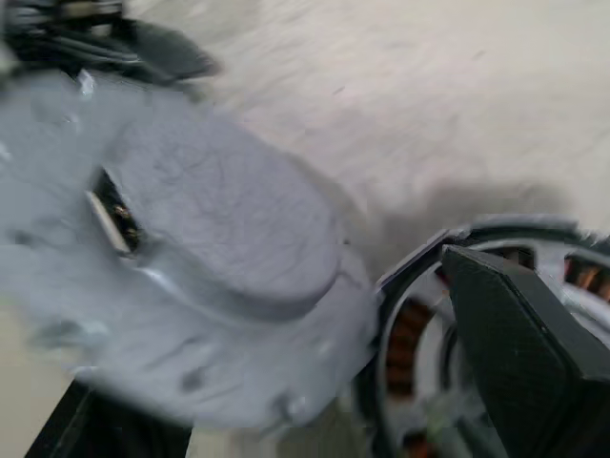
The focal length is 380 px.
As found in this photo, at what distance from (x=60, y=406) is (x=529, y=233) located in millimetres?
127

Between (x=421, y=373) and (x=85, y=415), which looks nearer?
(x=85, y=415)

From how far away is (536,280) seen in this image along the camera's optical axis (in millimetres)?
74

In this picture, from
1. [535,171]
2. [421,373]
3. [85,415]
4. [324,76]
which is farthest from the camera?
[324,76]

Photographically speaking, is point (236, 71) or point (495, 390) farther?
point (236, 71)

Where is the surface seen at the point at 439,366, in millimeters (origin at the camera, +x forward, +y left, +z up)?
(101, -37, -37)

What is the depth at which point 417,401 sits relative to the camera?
0.322ft

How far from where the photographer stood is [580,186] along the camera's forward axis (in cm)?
14.1

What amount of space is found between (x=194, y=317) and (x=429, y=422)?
6.8 centimetres

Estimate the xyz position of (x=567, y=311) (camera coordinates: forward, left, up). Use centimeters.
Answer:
(6.5, -4.7, -1.4)

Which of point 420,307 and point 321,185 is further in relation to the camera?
point 321,185

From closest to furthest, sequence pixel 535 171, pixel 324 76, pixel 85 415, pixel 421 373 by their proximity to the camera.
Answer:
1. pixel 85 415
2. pixel 421 373
3. pixel 535 171
4. pixel 324 76

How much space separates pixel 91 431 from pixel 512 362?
0.073 metres

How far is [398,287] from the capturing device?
11.0cm

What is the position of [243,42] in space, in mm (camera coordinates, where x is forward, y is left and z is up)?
(251, 38, 125)

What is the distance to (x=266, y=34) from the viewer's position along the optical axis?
0.819 feet

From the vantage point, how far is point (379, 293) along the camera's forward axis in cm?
10.9

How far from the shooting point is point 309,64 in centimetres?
22.2

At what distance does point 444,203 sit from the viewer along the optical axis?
15.3cm

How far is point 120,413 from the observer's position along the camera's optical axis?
64 millimetres

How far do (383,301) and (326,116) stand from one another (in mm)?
118

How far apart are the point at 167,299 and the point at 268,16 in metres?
0.256

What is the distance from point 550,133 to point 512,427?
13.8 centimetres
